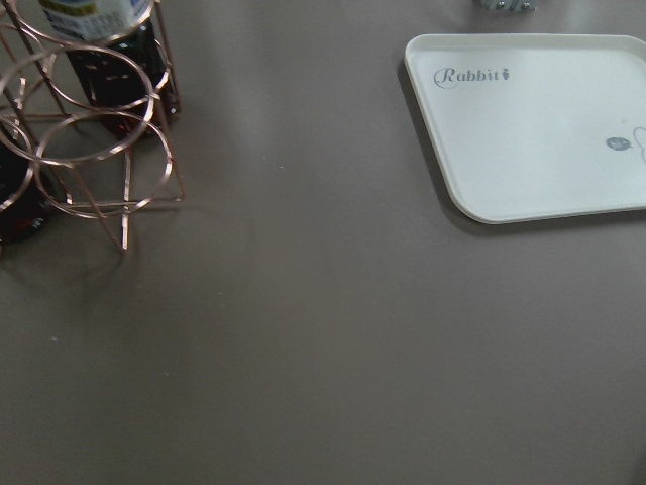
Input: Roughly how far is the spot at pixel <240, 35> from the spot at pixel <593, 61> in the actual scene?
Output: The estimated distance from the spot at pixel <593, 61> to the spot at pixel <240, 35> is 15.3 in.
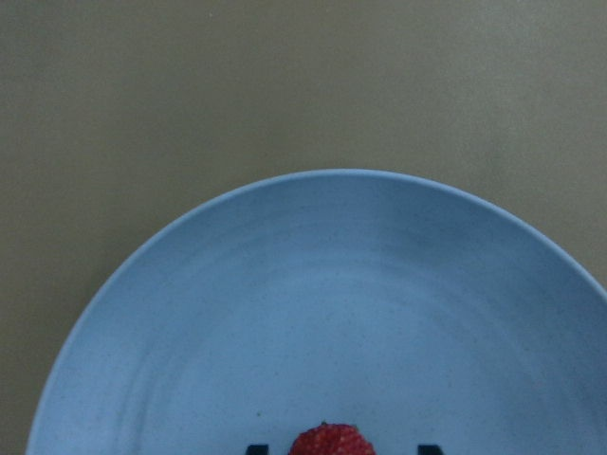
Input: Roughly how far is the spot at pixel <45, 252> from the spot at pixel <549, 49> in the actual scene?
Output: The estimated distance from the spot at pixel <549, 49> to the spot at pixel <45, 252> is 9.9 in.
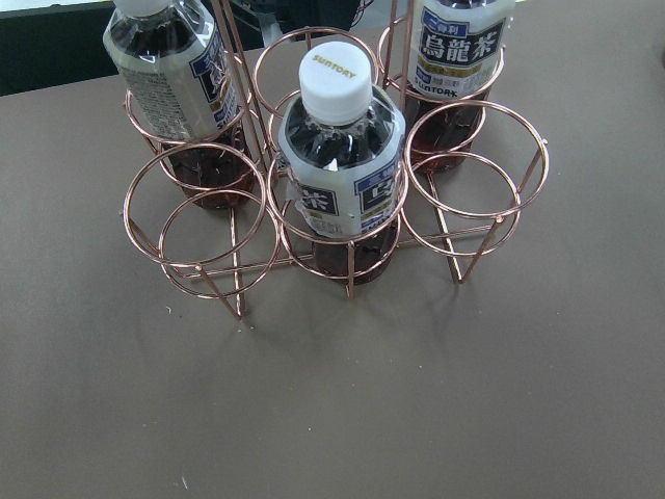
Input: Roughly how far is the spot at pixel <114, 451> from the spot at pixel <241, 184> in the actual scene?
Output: The estimated distance from the spot at pixel <241, 184> to the spot at pixel <114, 451> is 8.5 in.
